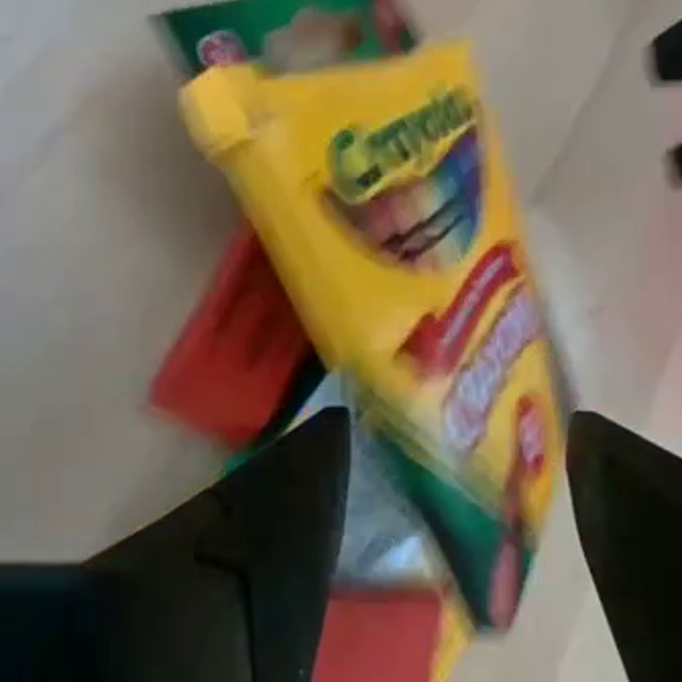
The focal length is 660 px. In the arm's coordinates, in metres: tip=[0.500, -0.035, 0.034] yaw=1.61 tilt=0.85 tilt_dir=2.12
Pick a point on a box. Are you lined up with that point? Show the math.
Box: pixel (420, 336)
Spot straight below the gripper: (442, 435)
Offset right in the image ≈ -0.003 m
Offset up in the image ≈ 0.017 m
Image right, in the arm's axes = (cos(yaw), sin(yaw)) = (cos(1.61), sin(1.61)) = (-0.039, 0.999)
Image up, in the arm's axes = (-sin(yaw), cos(yaw)) = (-0.999, -0.039)
Move = offset right · image right + offset up · image up = -0.003 · (-0.039, 0.999) + 0.017 · (-0.999, -0.039) = (-0.017, -0.004) m
New position = tip + move = (0.500, -0.035) + (-0.017, -0.004) = (0.483, -0.039) m
Length of the move = √((-0.017)² + (-0.004)²) = 0.017 m
Lined up (within 0.02 m)? 0.017 < 0.02, so yes
